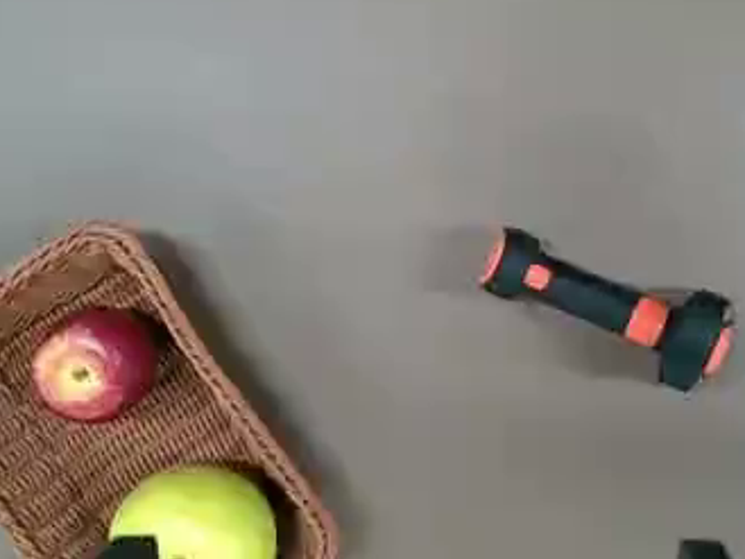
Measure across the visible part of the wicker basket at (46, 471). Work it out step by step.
True span ~ 19.2 cm
Opposite edges: (10, 532), (229, 380)
Apparent span = sqrt((229 - 10)**2 + (532 - 380)**2) = 267 px
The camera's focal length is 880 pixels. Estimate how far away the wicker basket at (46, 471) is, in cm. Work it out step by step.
Depth = focal length * true span / apparent span = 880 * 19.2 / 267 = 63.3 cm
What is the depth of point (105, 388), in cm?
57.6
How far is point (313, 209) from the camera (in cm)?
64.9
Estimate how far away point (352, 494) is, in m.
0.667
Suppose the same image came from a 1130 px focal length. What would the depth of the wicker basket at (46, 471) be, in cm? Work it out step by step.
Depth = focal length * true span / apparent span = 1130 * 19.2 / 267 = 81.3 cm
